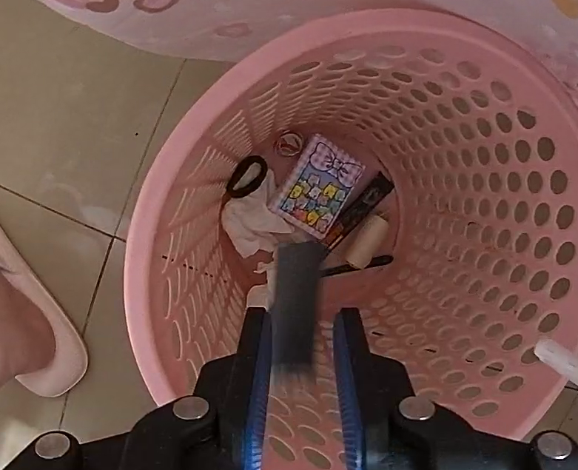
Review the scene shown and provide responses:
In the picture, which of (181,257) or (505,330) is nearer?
(181,257)

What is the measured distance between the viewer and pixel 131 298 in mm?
172

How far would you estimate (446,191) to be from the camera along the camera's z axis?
0.340 meters

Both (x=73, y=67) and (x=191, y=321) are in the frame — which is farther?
(x=73, y=67)

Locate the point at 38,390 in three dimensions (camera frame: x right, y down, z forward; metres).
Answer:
(-0.241, 0.154, 0.374)

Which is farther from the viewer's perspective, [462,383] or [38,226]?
[38,226]

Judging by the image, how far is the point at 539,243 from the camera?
0.252 metres

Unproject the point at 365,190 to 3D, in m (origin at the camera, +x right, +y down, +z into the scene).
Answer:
(0.067, -0.039, 0.397)

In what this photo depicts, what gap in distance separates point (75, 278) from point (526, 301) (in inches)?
14.44

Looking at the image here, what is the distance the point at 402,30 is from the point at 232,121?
0.278ft

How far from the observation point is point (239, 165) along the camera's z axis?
36.2 cm

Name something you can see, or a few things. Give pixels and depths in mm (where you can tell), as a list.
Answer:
- black hair tie (249,178)
- checkered card (319,192): 373 mm
- pink perforated basket (510,169): 257 mm

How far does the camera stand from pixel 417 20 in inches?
6.67

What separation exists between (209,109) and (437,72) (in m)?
0.127

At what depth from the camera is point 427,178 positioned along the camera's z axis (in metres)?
0.359

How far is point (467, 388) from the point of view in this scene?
26.4 centimetres

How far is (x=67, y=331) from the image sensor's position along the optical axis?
0.372 meters

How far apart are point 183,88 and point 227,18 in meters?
0.168
